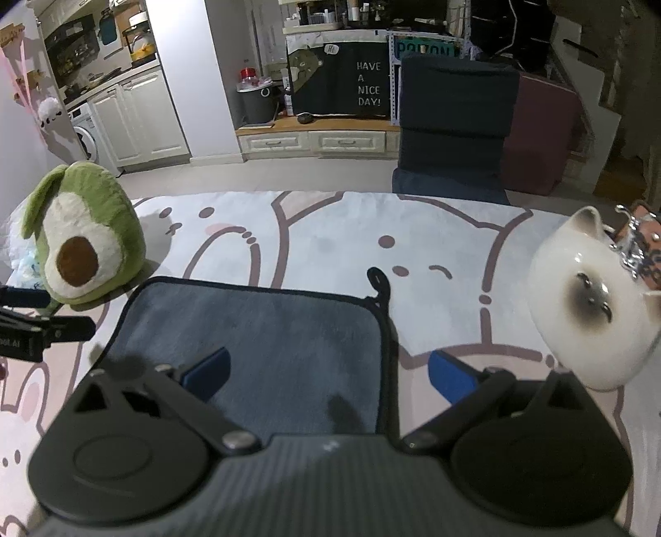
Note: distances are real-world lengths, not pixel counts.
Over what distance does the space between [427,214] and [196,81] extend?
194.4 centimetres

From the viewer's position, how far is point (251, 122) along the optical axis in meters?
1.84

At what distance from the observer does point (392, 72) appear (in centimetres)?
141.8

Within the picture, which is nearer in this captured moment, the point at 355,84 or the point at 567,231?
the point at 567,231

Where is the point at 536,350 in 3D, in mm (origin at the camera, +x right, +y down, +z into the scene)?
(201, 68, 245)

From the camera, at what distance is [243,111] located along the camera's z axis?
1836 mm

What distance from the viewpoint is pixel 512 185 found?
5.089 feet

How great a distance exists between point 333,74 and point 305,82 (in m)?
0.18

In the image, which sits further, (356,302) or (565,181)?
(565,181)

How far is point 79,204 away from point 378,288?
1.214 feet

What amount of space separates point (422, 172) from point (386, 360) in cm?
90.1

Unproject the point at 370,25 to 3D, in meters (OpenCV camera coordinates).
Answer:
(0.222, -1.420, 1.260)

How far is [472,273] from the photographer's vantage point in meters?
0.31

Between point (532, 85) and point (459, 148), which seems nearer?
point (459, 148)

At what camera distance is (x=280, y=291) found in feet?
1.02

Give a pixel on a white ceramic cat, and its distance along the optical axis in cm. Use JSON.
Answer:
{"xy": [591, 306], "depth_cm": 18.6}

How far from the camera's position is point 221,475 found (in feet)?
0.15

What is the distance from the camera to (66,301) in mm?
301
